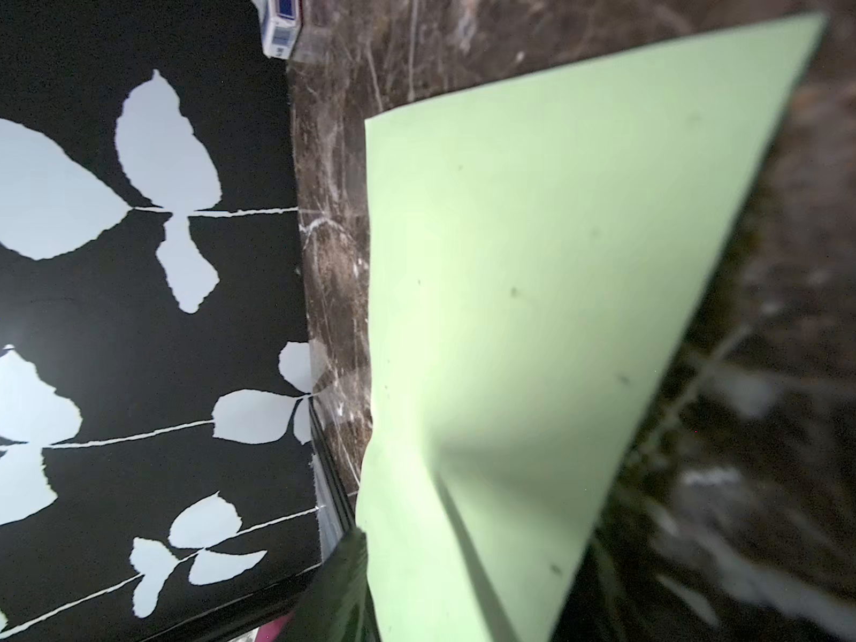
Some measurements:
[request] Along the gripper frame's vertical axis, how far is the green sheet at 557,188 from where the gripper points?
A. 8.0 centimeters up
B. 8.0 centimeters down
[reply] A. 8.0 centimeters up
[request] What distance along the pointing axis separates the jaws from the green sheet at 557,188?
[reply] 0.9 centimeters
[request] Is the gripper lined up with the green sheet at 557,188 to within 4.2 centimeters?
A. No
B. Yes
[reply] A. No
